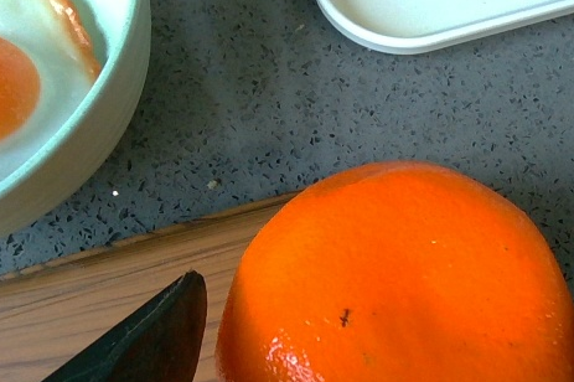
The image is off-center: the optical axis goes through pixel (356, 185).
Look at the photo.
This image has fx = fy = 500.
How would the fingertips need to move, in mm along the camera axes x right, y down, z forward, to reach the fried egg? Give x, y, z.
(-105, -57, 45)
